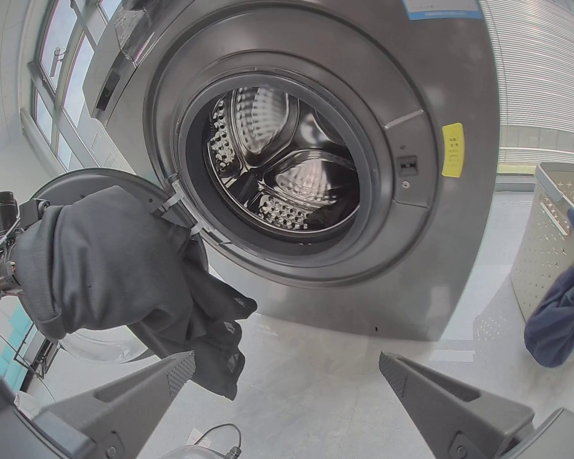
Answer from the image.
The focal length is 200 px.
**Question:** camera to point (137,149) distance pls
**Answer:** 31.4 cm

**Question:** What's the depth of point (443,118) in this frame?
**Answer:** 13.7 cm

**Question:** What is the distance between the camera and point (130,169)?
**Answer:** 36.6 cm

**Question:** Answer this for the image: point (344,111) closer to the camera than point (399,336)?
**Answer:** yes

**Question:** Of point (276,321) and point (288,121), is the latter farther from the camera?
**Answer:** no

**Question:** What distance separates point (130,169) from point (344,111)?
**Answer:** 44.3 cm

**Question:** What's the distance between point (137,149) and point (443,118)?
**Answer:** 45.8 cm

**Question:** How far is point (276,321) from point (288,121)?
**Answer:** 60.6 cm

